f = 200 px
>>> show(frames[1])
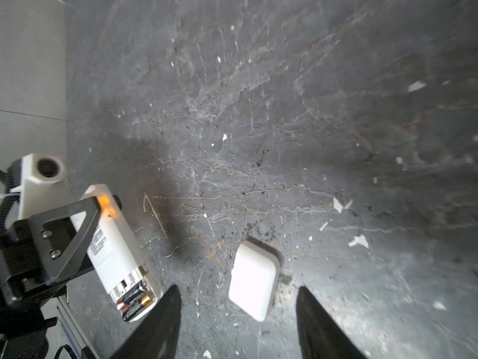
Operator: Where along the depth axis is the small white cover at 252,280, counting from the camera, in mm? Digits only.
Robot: 165
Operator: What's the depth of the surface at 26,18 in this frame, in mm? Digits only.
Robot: 452
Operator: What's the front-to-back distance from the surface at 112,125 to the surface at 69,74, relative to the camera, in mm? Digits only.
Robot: 109
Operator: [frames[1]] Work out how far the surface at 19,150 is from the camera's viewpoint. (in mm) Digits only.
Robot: 468
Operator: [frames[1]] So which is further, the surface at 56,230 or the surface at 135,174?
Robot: surface at 135,174
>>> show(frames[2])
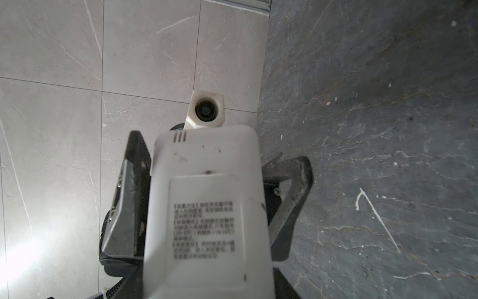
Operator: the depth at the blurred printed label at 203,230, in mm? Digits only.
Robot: 77
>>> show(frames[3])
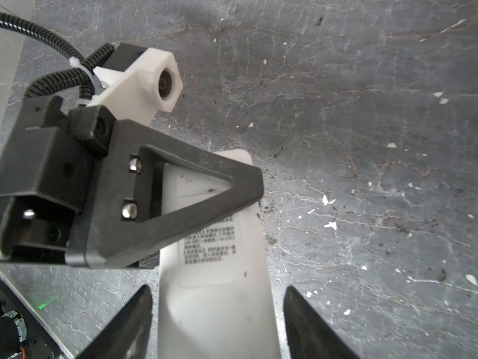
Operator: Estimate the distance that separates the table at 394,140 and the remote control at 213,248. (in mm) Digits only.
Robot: 206
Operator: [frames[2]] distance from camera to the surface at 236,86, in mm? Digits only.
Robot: 637
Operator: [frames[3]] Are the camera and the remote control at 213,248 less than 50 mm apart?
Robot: No
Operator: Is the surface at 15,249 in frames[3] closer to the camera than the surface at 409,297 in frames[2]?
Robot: Yes
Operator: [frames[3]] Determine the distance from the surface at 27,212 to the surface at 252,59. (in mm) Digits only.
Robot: 245
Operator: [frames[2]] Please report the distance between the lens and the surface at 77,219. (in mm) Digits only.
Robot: 530
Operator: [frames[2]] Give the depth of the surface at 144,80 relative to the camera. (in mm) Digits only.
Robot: 550
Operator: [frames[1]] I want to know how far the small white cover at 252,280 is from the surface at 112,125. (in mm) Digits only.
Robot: 314
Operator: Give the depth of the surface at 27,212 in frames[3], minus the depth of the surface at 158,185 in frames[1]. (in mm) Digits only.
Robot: -190
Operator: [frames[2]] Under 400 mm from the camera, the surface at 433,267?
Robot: Yes
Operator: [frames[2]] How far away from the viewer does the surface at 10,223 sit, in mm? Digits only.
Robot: 473
